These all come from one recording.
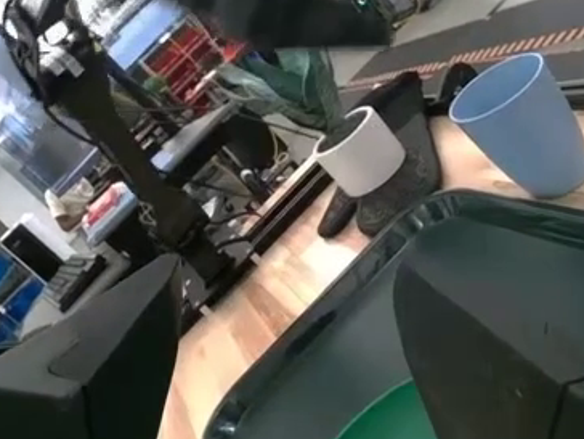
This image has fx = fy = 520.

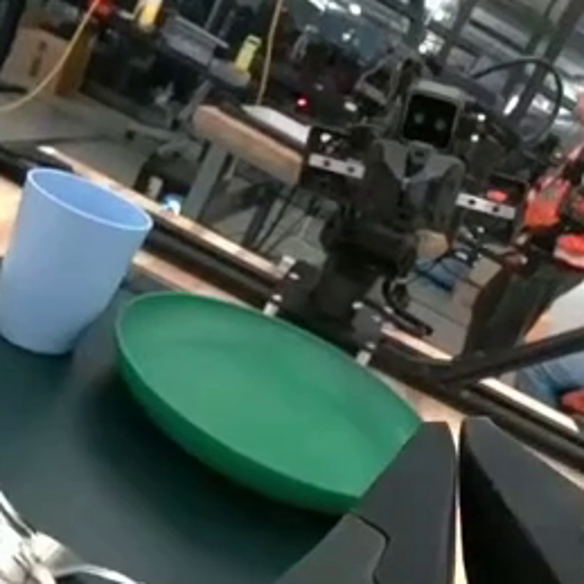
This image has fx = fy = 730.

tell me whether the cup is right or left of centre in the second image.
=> left
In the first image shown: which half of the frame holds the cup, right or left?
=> right
